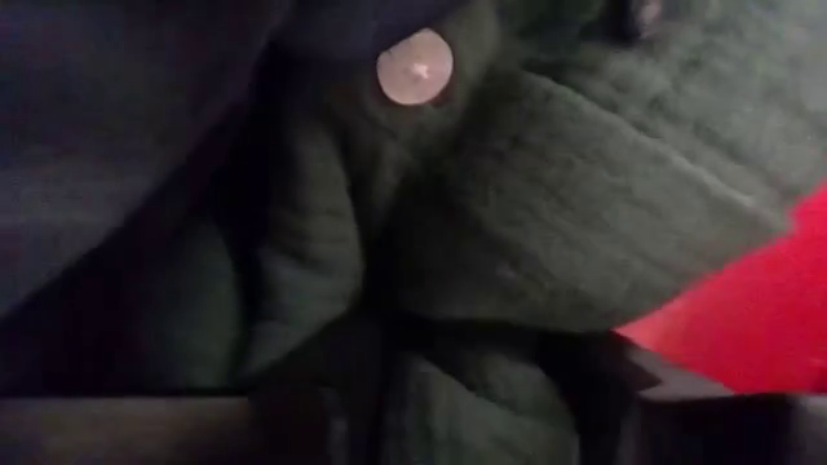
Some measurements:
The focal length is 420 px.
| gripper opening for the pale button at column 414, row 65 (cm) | 1.5 |
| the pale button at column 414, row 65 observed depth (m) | 0.079 |
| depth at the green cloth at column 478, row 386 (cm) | 7.5 |
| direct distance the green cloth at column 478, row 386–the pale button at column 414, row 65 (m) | 0.061 |
